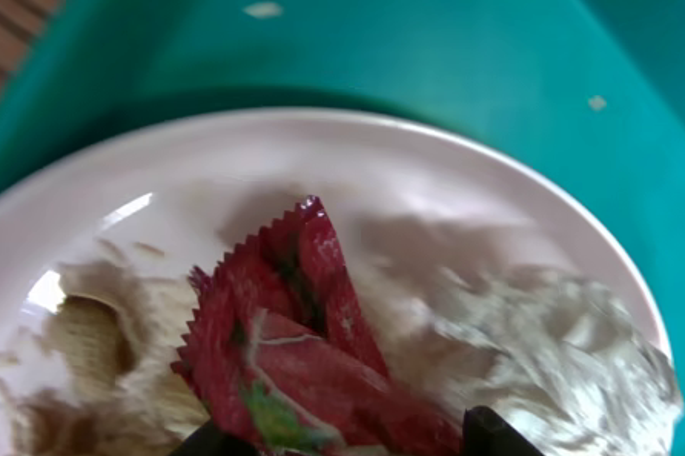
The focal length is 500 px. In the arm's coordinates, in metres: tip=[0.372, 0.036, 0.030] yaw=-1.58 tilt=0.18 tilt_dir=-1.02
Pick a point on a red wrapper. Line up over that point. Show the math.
Red wrapper: pixel (280, 366)
Spot straight below the gripper: (359, 426)
Error right in the picture: about -0.014 m
Error up in the picture: about 0.017 m
Picture right, in the arm's axes = (cos(yaw), sin(yaw)) = (cos(-1.58), sin(-1.58)) = (-0.009, -1.000)
Picture up, in the arm's axes = (-sin(yaw), cos(yaw)) = (1.000, -0.009)
Move = error right * picture right + error up * picture up = -0.014 * (-0.009, -1.000) + 0.017 * (1.000, -0.009) = (0.017, 0.014) m
Goal = tip + move = (0.372, 0.036) + (0.017, 0.014) = (0.389, 0.050) m
Length of the move = sqrt(0.017^2 + 0.014^2) = 0.022 m
Lined up before the move (within 0.02 m)? 0.022 >= 0.02, so no
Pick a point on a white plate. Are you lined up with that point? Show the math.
White plate: pixel (178, 186)
Spot straight below the gripper: (359, 426)
Error right in the picture: about -0.033 m
Error up in the picture: about 0.041 m
Picture right, in the arm's axes = (cos(yaw), sin(yaw)) = (cos(-1.58), sin(-1.58)) = (-0.009, -1.000)
Picture up, in the arm's axes = (-sin(yaw), cos(yaw)) = (1.000, -0.009)
Move = error right * picture right + error up * picture up = -0.033 * (-0.009, -1.000) + 0.041 * (1.000, -0.009) = (0.041, 0.033) m
Goal = tip + move = (0.372, 0.036) + (0.041, 0.033) = (0.413, 0.069) m
Length of the move = sqrt(0.041^2 + 0.033^2) = 0.053 m
Lined up (within 0.02 m)? 0.053 >= 0.02, so no
